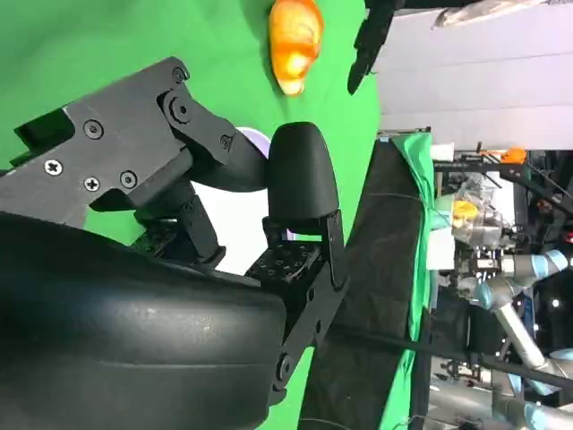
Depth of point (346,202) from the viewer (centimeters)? about 59.7cm
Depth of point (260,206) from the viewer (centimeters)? about 34.5cm
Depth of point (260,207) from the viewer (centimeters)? about 34.6cm
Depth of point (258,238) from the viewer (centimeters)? about 34.4cm
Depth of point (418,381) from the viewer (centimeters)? about 92.6cm
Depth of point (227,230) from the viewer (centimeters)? about 30.6cm
